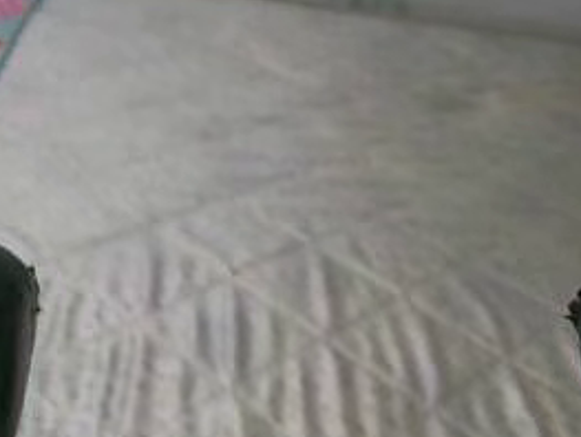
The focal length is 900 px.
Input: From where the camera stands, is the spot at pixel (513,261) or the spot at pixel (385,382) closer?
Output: the spot at pixel (385,382)
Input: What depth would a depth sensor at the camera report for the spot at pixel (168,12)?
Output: around 125.3 centimetres
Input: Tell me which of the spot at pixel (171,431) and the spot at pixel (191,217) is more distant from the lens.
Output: the spot at pixel (191,217)
